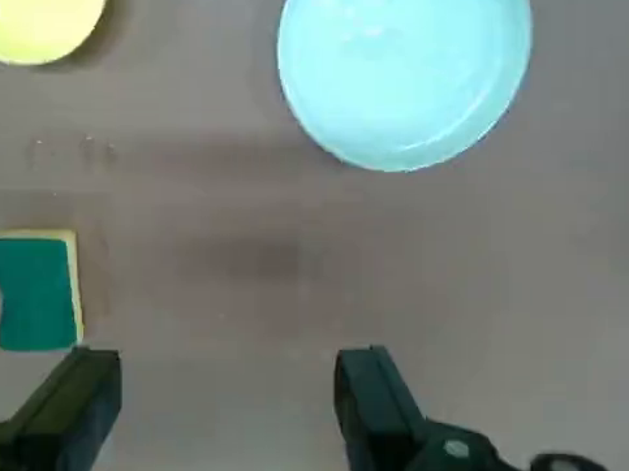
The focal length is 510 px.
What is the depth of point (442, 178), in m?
0.41
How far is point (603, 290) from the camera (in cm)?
44.3
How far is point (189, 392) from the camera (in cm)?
47.3
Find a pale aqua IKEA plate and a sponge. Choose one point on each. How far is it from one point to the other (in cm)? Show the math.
Pale aqua IKEA plate: at (405, 43), depth ≈ 38.2 cm
Sponge: at (31, 264), depth ≈ 40.5 cm
Offset in the image plane ≈ 34.1 cm
Depth offset = 40.5 - 38.2 = 2.3 cm
Total distance = sqrt(offset in the image plane^2 + depth offset^2) = sqrt(34.1^2 + 2.3^2) = 34.2 cm
